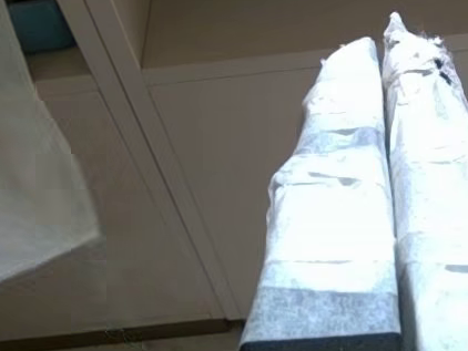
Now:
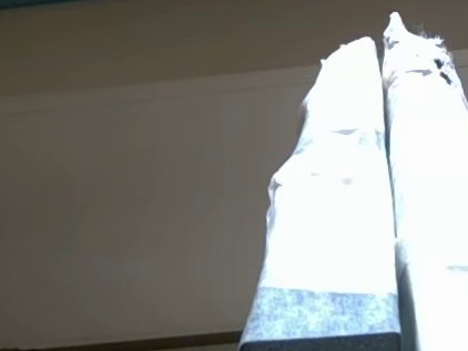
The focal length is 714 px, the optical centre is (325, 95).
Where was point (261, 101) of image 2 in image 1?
out of view
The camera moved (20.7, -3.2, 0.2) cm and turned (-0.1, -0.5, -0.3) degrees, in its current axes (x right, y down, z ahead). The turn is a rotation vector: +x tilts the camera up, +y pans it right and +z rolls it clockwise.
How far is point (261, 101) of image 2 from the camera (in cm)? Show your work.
Same point in image 1: out of view, so can't triangulate
Depth by eye ≈ 43.6 cm
